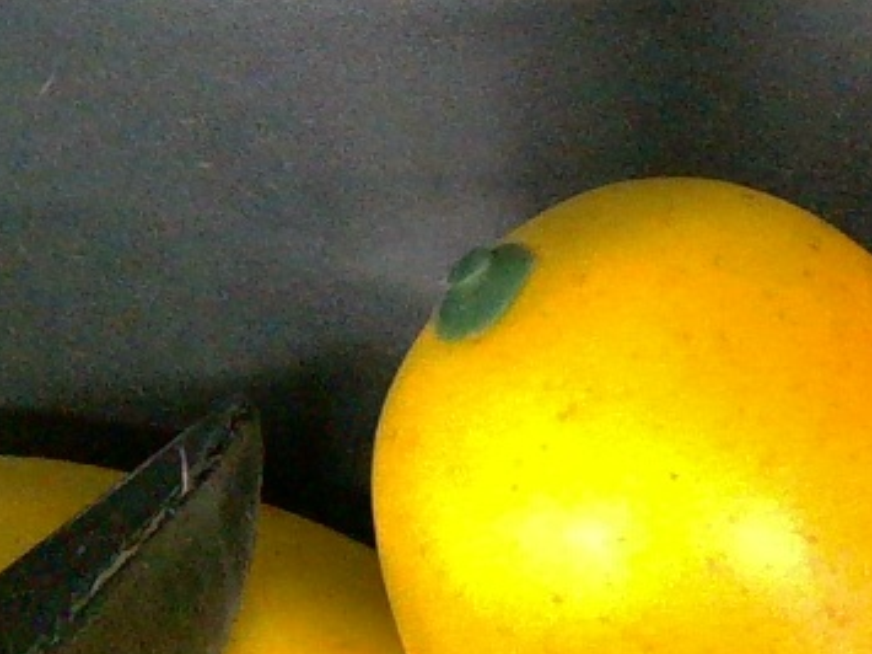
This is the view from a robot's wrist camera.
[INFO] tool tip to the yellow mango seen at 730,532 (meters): 0.03
